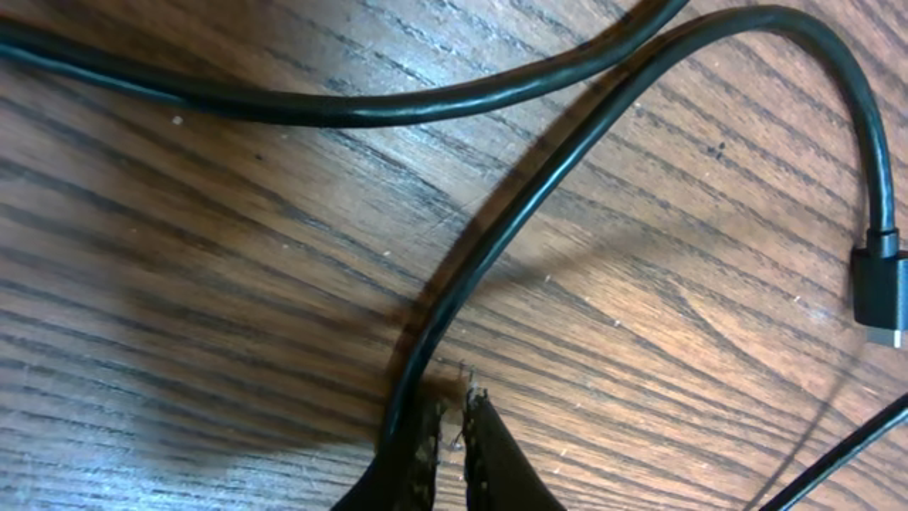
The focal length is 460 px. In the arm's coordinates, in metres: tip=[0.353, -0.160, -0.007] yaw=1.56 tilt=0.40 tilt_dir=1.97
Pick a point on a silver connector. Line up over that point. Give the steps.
Silver connector: at (881, 335)
Where the gripper would land: (445, 411)
Error right in the picture ~ 0.141 m
Error up in the picture ~ -0.003 m
Picture right, in the arm's axes = (cos(yaw), sin(yaw)) = (cos(1.56), sin(1.56)) = (0.011, 1.000)
Picture up, in the arm's axes = (-sin(yaw), cos(yaw)) = (-1.000, 0.011)
Move = error right * picture right + error up * picture up = 0.141 * (0.011, 1.000) + (-0.003) * (-1.000, 0.011) = (0.005, 0.141) m
Goal = tip + move = (0.353, -0.160) + (0.005, 0.141) = (0.358, -0.019) m
Distance to move = sqrt(0.005**2 + 0.141**2) = 0.141 m
Lined up already (within 0.02 m)? 0.141 >= 0.02, so no
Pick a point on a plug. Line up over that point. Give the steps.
Plug: at (877, 261)
Where the gripper would land: (445, 411)
Error right in the picture ~ 0.126 m
Error up in the picture ~ 0.022 m
Picture right, in the arm's axes = (cos(yaw), sin(yaw)) = (cos(1.56), sin(1.56)) = (0.011, 1.000)
Picture up, in the arm's axes = (-sin(yaw), cos(yaw)) = (-1.000, 0.011)
Move = error right * picture right + error up * picture up = 0.126 * (0.011, 1.000) + 0.022 * (-1.000, 0.011) = (-0.021, 0.126) m
Goal = tip + move = (0.353, -0.160) + (-0.021, 0.126) = (0.332, -0.034) m
Distance to move = sqrt((-0.021)**2 + 0.126**2) = 0.128 m
Lined up already (within 0.02 m)? 0.128 >= 0.02, so no
